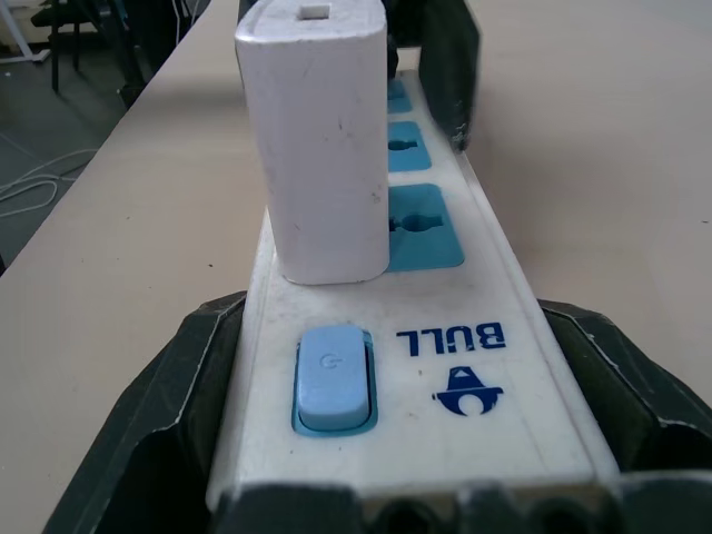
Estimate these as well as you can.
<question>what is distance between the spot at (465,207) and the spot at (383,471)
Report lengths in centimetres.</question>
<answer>Approximately 6.7 cm</answer>
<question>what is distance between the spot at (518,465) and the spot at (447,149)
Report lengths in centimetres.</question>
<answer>Approximately 9.4 cm</answer>
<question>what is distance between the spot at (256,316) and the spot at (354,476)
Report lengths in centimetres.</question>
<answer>Approximately 3.5 cm</answer>
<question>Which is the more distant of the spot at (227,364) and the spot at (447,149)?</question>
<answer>The spot at (447,149)</answer>
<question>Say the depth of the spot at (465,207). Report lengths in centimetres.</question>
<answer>Approximately 10.6 cm</answer>
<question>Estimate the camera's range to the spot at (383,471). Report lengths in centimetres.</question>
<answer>Approximately 6.0 cm</answer>
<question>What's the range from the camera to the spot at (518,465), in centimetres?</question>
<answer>Approximately 5.9 cm</answer>
